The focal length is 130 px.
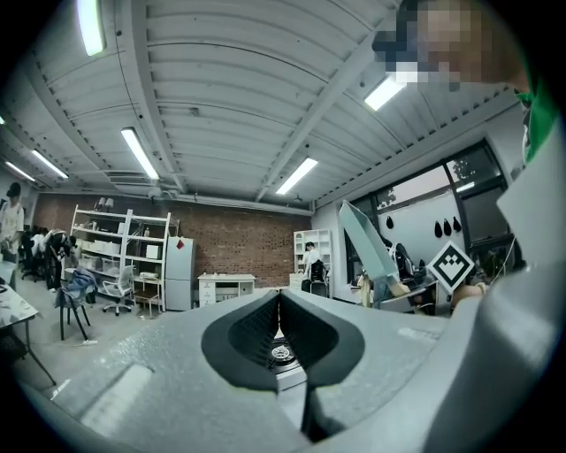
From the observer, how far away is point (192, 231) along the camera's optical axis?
9.991 ft

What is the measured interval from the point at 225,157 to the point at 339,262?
3.593 m

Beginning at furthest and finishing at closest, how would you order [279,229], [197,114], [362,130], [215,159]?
[279,229]
[215,159]
[362,130]
[197,114]

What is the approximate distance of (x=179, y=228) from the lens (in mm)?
2913

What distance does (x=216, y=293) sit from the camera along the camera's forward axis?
291.1cm

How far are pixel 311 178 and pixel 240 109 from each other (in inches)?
81.60

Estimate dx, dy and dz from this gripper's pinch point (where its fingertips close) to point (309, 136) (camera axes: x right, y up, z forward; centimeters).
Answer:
(41.2, 140.1, 170.3)

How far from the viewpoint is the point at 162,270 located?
2.077 meters

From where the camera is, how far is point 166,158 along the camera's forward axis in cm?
173.9

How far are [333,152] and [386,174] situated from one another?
1.235 meters

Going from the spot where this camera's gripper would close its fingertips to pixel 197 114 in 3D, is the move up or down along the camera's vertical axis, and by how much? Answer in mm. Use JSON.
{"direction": "up", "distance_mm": 1503}

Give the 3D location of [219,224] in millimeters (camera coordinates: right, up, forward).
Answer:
(-1644, 9, 3373)

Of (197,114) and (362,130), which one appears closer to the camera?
(197,114)

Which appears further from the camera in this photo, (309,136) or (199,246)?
(199,246)

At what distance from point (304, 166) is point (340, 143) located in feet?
2.473

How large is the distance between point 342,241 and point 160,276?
14.643ft

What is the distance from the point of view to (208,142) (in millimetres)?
1794

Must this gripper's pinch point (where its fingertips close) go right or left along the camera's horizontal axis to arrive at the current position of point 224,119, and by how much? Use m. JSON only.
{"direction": "left", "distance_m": 0.785}

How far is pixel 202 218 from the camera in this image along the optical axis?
3210 mm

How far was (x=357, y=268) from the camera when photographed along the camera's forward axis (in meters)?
3.190

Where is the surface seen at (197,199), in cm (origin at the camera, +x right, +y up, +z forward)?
(-204.6, 61.3, 292.7)

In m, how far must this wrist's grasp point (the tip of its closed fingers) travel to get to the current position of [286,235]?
4.019

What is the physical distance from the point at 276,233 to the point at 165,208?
3.158 meters

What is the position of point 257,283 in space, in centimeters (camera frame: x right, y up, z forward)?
(-65.4, -162.2, 346.8)

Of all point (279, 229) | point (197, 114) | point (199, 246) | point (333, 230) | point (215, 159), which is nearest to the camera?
point (197, 114)

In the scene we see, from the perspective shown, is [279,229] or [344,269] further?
[279,229]

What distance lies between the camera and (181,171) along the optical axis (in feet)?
7.934
